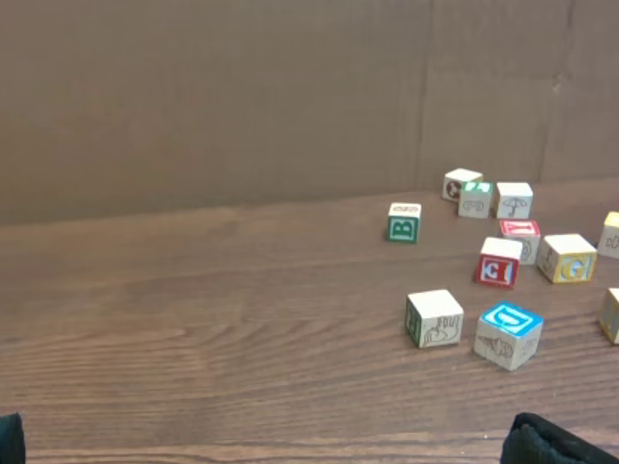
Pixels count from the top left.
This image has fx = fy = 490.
> If the green-faced cube at <406, 210> got shoved toward the red-lettered cube at <499, 266>, would it move to the right from the camera's view?
yes
> Comparing closeness to the camera, which of these claims is accurate: the plain cream cube at <515, 194> is nearer or the blue-faced cube at <508, 324> is nearer?
the blue-faced cube is nearer
> Dragging both straight at the camera, does the green-faced cube at <406, 210> reach it after the blue-faced cube at <508, 324>?
yes
> Measuring how far the blue-faced cube at <508, 324> is from the green-faced cube at <406, 210>, with the tape's end hooked on the green-faced cube at <406, 210>, which way does the tape run across the photo: left or right?
right
> If detections are sorted by top-left-origin y in descending order, which comes first, the blue-faced cube at <508, 324> or the plain cream cube at <515, 194>?
the blue-faced cube
> Suppose the blue-faced cube at <508, 324> and a cup placed at the exact middle of the image trade positions. Which way does the blue-faced cube at <508, 324> travel, right or left?
left
